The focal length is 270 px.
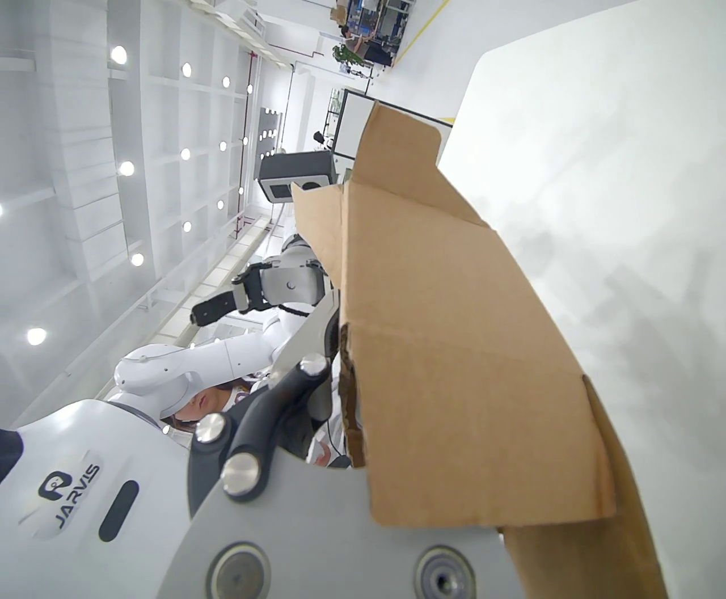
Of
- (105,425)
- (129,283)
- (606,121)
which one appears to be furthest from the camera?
(129,283)

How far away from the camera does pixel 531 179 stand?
0.299 m

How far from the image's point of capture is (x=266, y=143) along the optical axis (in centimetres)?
621.2

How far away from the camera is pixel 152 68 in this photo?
386.4 centimetres

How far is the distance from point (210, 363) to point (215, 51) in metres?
6.797

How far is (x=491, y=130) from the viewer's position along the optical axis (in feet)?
1.304

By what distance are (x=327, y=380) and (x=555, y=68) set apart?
0.411 m

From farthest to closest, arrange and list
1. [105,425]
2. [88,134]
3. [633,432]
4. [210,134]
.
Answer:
[210,134] > [88,134] > [105,425] > [633,432]

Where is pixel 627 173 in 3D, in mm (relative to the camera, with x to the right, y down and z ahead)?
(206, -84, 194)

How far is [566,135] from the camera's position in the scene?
0.851ft

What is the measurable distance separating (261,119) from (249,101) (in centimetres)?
50.9

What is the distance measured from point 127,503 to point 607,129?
65.0cm

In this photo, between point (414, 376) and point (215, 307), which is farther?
point (215, 307)

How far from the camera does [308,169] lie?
0.231 meters

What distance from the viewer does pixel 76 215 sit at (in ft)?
11.611

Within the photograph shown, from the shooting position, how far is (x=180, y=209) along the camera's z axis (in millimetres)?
5028

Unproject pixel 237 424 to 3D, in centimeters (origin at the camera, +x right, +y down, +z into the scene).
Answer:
(-3.4, 3.8, 7.2)

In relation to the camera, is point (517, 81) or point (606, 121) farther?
point (517, 81)

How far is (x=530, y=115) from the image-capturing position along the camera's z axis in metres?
0.318

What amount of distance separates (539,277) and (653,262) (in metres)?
0.099

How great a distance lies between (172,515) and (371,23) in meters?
5.499

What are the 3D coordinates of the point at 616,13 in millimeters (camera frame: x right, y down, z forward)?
(234, -246, 210)

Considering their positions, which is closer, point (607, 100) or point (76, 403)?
point (607, 100)
